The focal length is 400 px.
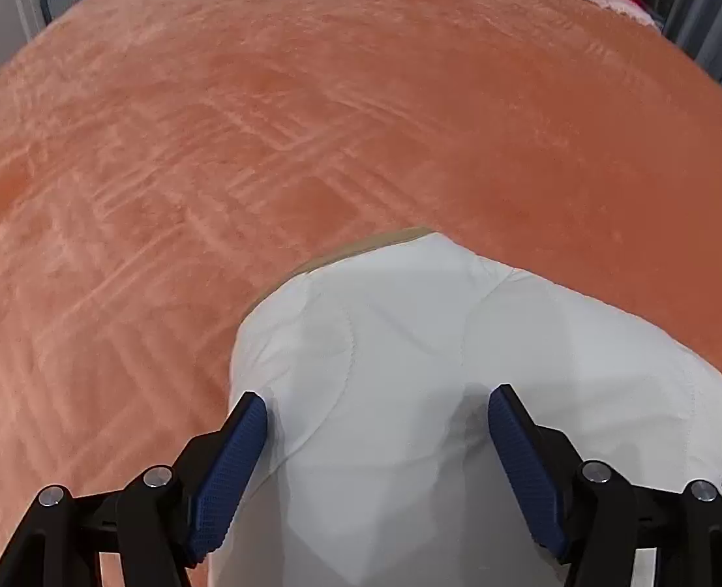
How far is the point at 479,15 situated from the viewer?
21.15 inches

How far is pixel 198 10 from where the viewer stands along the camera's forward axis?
1.631 feet

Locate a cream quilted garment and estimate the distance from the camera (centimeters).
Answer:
[441,387], 13.0 centimeters

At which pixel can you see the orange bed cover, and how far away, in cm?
[310,113], 33.2 cm

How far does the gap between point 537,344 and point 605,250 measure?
18.5 centimetres

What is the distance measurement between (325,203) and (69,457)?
23.5 cm

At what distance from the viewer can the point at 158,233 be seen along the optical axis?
0.25 m

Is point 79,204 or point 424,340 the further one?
point 79,204

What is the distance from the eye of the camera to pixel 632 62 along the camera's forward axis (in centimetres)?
56.5

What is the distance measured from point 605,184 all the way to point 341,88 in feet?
0.89

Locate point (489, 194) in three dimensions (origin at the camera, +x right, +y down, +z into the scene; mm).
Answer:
(98, -76, 290)

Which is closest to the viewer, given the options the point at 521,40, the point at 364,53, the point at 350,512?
the point at 350,512

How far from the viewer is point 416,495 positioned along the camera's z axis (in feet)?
0.36

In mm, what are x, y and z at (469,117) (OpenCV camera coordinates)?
(103, -168, 347)

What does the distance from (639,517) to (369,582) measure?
0.08 metres

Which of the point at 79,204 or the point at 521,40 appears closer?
the point at 79,204

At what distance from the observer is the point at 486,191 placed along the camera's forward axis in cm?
29.1

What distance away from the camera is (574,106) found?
0.39 metres

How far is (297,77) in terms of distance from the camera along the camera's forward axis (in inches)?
14.52
